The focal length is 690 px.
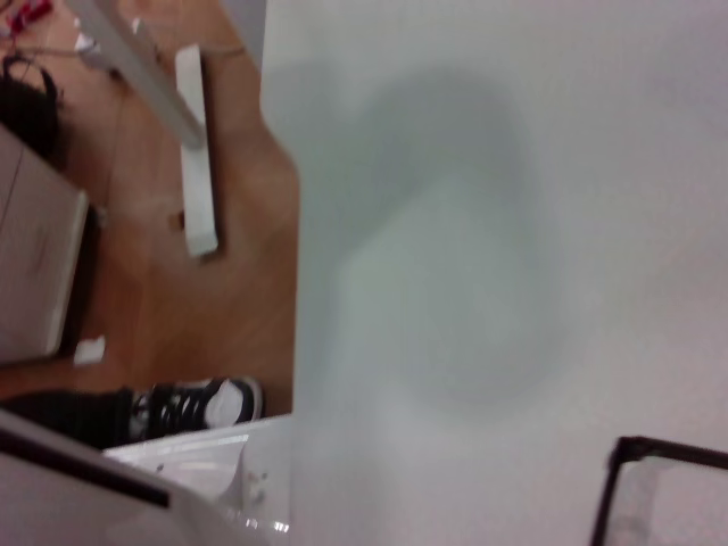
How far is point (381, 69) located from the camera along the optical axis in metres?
0.370

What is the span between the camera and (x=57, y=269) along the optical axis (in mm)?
1011

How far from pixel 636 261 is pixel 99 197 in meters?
1.054

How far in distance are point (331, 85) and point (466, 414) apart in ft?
0.642

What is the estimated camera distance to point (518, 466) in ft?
0.865

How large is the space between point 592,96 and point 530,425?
0.520 ft

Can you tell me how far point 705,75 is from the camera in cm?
31.7

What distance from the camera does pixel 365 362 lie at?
29.7 cm

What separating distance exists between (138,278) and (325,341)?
831 mm

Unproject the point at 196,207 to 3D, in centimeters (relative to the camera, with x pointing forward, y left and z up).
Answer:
(109.2, 27.7, 10.7)

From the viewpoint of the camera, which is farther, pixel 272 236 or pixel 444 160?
pixel 272 236

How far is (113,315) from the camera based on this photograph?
40.98 inches

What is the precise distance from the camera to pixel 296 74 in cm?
38.3

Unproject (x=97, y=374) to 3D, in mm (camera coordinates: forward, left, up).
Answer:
(996, 394, -143)

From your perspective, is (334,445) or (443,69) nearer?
(334,445)

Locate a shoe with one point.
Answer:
(198, 407)

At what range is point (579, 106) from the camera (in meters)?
0.324
